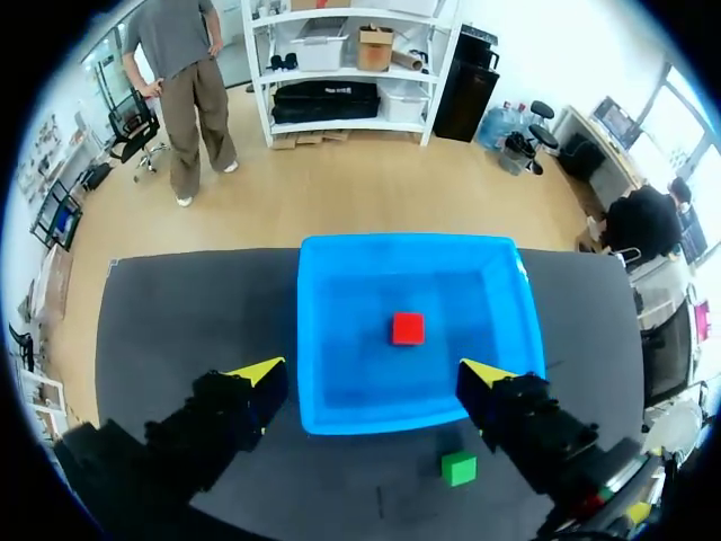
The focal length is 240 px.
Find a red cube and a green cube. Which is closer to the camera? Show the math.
Red cube: pixel (409, 331), depth ≈ 22.0 cm
Green cube: pixel (459, 464), depth ≈ 17.1 cm
Depths: 17.1 < 22.0
Closer: green cube
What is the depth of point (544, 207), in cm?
138.5
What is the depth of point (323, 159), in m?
1.34
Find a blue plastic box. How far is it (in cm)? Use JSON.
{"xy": [364, 383], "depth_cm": 22.5}
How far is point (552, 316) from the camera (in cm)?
27.6
